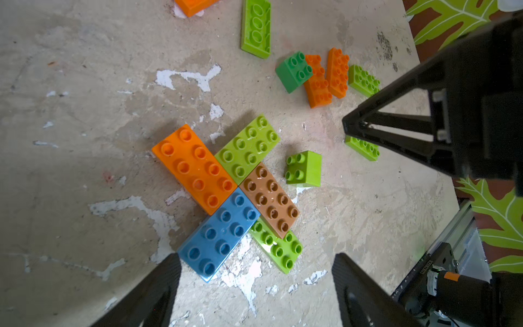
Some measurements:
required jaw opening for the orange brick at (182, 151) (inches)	1.2
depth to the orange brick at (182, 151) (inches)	5.5
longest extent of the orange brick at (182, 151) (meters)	0.063
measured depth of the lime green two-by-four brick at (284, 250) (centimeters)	18.1
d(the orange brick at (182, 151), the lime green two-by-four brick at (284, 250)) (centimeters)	12.9
